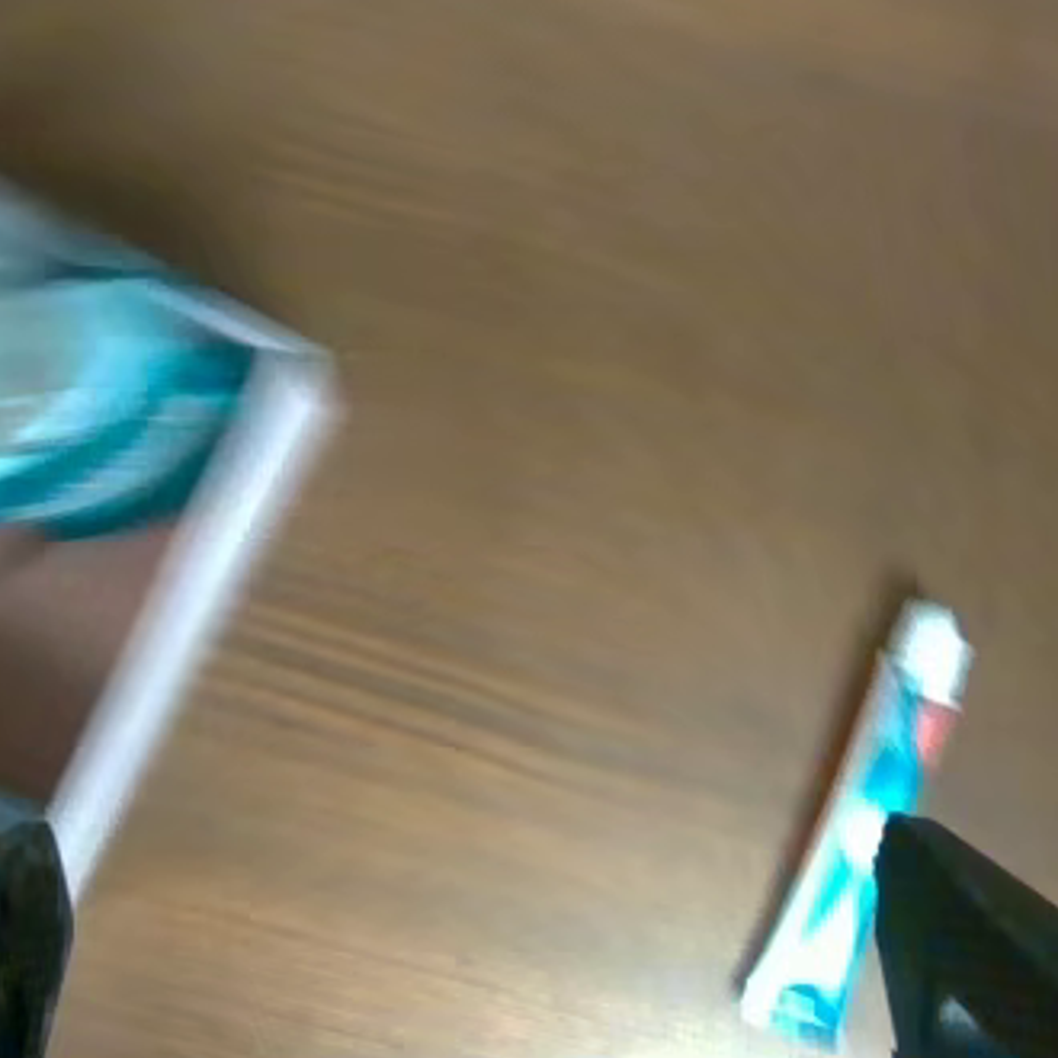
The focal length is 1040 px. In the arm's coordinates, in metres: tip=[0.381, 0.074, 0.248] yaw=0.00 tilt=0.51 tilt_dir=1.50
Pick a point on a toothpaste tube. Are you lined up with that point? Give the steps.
Toothpaste tube: pixel (799, 979)
Where the gripper would land: (415, 666)
Gap right in the image ≈ 0.129 m
Gap up in the image ≈ -0.102 m
Image right, in the arm's axes = (cos(yaw), sin(yaw)) = (cos(0.00), sin(0.00)) = (1.000, 0.000)
Image up, in the arm's axes = (-sin(yaw), cos(yaw)) = (0.000, 1.000)
Move = gap right · image right + gap up · image up = 0.129 · (1.000, 0.000) + (-0.102) · (0.000, 1.000) = (0.129, -0.102) m
Goal = tip + move = (0.381, 0.074) + (0.129, -0.102) = (0.510, -0.028) m
Length of the move = √(0.129² + (-0.102)²) = 0.164 m
Lined up (within 0.02 m)? 0.164 ≥ 0.02, so no
